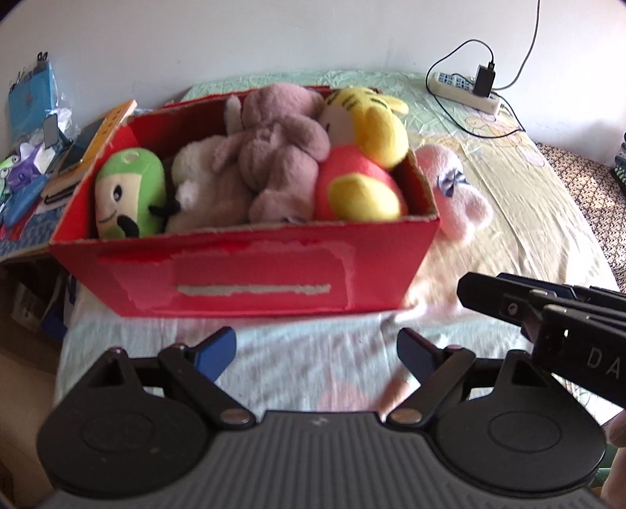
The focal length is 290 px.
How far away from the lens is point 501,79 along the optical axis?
0.58 meters

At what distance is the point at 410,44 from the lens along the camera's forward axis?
536 mm

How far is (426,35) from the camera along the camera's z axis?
511mm

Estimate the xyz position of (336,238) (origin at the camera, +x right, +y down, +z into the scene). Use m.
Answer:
(0.008, -0.013, 0.168)

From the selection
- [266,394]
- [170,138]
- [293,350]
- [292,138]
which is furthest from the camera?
[170,138]

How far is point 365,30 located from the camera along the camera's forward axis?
50.9cm

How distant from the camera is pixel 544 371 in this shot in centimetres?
6.7

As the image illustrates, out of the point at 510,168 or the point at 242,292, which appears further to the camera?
the point at 510,168

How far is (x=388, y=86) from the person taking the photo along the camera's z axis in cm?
54.2

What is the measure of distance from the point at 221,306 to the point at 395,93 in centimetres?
53.6

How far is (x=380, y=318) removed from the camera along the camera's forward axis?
0.26m

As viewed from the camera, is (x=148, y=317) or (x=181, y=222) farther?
(x=148, y=317)

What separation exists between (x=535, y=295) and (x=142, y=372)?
0.14 meters

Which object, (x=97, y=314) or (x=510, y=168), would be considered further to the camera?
(x=510, y=168)

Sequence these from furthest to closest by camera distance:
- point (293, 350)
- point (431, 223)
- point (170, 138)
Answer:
point (170, 138) > point (293, 350) > point (431, 223)

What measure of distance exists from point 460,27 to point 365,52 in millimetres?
259

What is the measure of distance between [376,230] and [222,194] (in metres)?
0.12

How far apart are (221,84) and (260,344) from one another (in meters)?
0.60

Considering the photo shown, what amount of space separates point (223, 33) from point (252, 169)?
562 mm

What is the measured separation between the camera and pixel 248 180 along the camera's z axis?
0.20m

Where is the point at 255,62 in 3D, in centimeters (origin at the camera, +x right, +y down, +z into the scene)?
(-16.0, -46.7, 56.2)

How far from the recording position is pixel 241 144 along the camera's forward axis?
21.1cm

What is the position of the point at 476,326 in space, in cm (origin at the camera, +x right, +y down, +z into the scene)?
(15.2, 6.5, 25.6)
